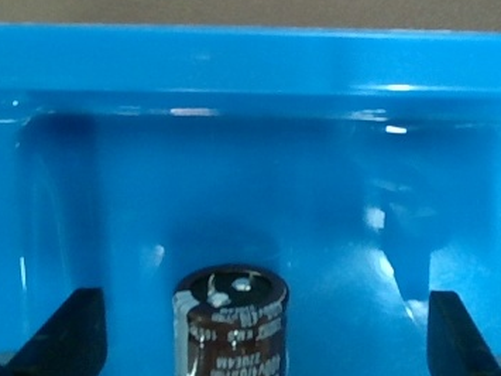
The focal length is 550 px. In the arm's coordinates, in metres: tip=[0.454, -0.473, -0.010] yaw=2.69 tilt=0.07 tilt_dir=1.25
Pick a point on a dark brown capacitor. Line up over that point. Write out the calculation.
Dark brown capacitor: pixel (232, 358)
Where the gripper would land: (266, 322)
Error right in the picture ≈ -0.006 m
Error up in the picture ≈ 0.008 m (measured in the arm's xy plane; from this camera angle, the point appears below the landing spot)
Picture right, in the arm's axes = (cos(yaw), sin(yaw)) = (cos(2.69), sin(2.69)) = (-0.900, 0.436)
Picture up, in the arm's axes = (-sin(yaw), cos(yaw)) = (-0.436, -0.900)
Move = error right · picture right + error up · picture up = -0.006 · (-0.900, 0.436) + 0.008 · (-0.436, -0.900) = (0.002, -0.010) m
New position = tip + move = (0.454, -0.473) + (0.002, -0.010) = (0.456, -0.483) m
Length of the move = √(0.002² + (-0.010)²) = 0.010 m
Lined up before moving (within 0.02 m)? 0.010 < 0.02, so yes
